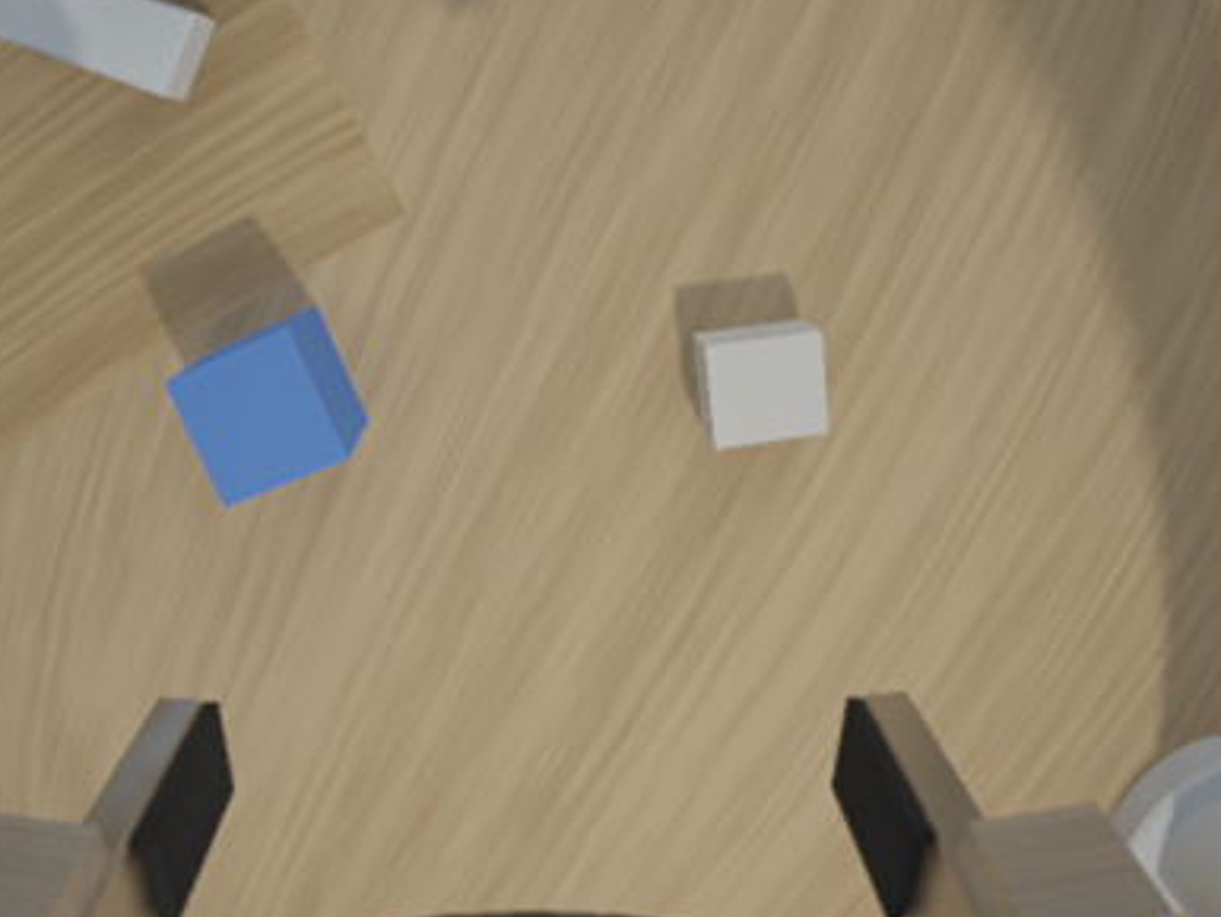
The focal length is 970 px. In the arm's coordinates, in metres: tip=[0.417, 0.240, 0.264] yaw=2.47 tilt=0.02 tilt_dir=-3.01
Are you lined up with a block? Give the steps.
Block: pixel (271, 407)
Spot straight below the gripper: (523, 435)
Gap right in the picture ≈ -0.067 m
Gap up in the picture ≈ 0.020 m
Picture right, in the arm's axes = (cos(yaw), sin(yaw)) = (cos(2.47), sin(2.47)) = (-0.783, 0.622)
Picture up, in the arm's axes = (-sin(yaw), cos(yaw)) = (-0.622, -0.783)
Move = gap right · picture right + gap up · picture up = -0.067 · (-0.783, 0.622) + 0.020 · (-0.622, -0.783) = (0.040, -0.057) m
New position = tip + move = (0.417, 0.240) + (0.040, -0.057) = (0.457, 0.183) m
Length of the move = √(0.040² + (-0.057)²) = 0.070 m
Lined up (within 0.02 m)? 0.070 ≥ 0.02, so no
